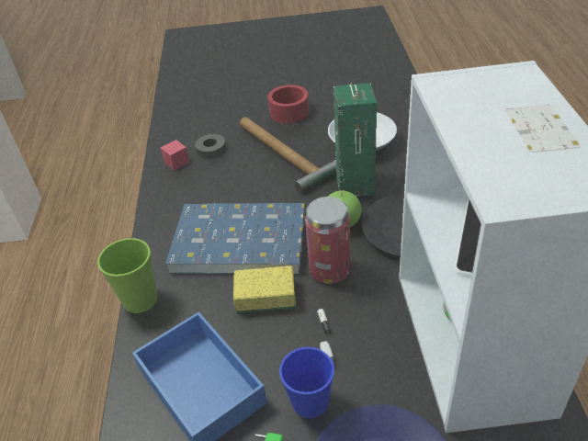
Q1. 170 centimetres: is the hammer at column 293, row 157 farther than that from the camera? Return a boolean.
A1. false

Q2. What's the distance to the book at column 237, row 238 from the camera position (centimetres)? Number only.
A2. 110.4

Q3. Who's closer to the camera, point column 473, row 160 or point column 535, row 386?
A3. point column 473, row 160

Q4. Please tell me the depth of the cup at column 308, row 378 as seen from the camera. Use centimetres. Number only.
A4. 87.9

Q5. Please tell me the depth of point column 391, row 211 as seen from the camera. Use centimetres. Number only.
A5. 115.5

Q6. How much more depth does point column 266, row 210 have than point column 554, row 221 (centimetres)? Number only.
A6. 58.6

